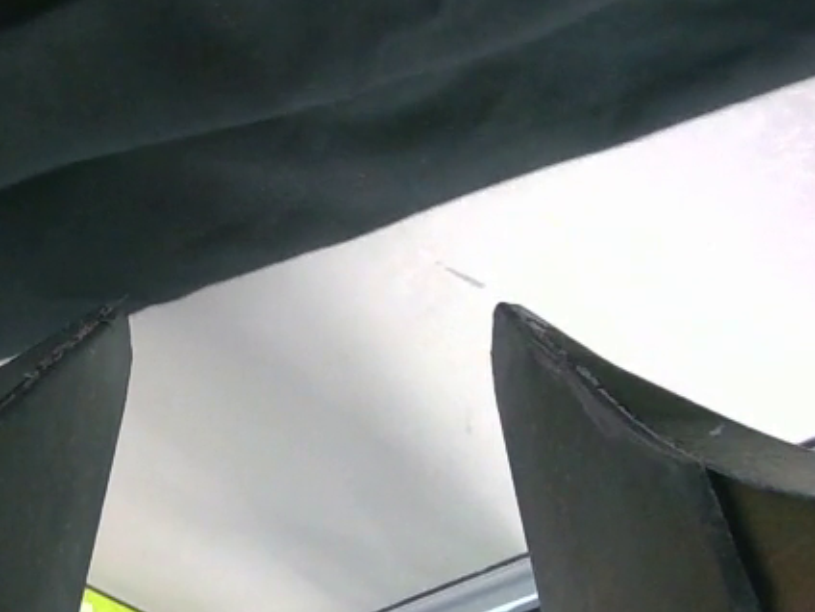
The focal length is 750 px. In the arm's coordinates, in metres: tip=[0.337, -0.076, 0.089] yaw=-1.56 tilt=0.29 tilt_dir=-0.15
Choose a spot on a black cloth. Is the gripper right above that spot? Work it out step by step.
Black cloth: at (47, 43)
Going straight down, the gripper lands at: (297, 158)
Gap right in the image ≈ -0.060 m
Gap up in the image ≈ 0.037 m
Image right, in the arm's axes = (cos(yaw), sin(yaw)) = (cos(-1.56), sin(-1.56)) = (0.011, -1.000)
Image up, in the arm's axes = (-sin(yaw), cos(yaw)) = (1.000, 0.011)
Move = gap right · image right + gap up · image up = -0.060 · (0.011, -1.000) + 0.037 · (1.000, 0.011) = (0.036, 0.060) m
Goal = tip + move = (0.337, -0.076) + (0.036, 0.060) = (0.373, -0.016) m
Distance to move = √(0.036² + 0.060²) = 0.070 m
Lined up (within 0.02 m)? 0.070 ≥ 0.02, so no
